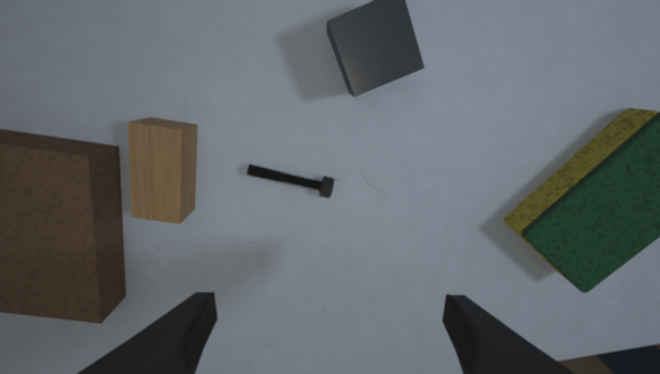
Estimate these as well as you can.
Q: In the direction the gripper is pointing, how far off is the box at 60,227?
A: 0.068m.
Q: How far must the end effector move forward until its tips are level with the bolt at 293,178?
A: 0.092m.
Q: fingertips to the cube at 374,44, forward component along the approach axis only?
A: 0.065m.
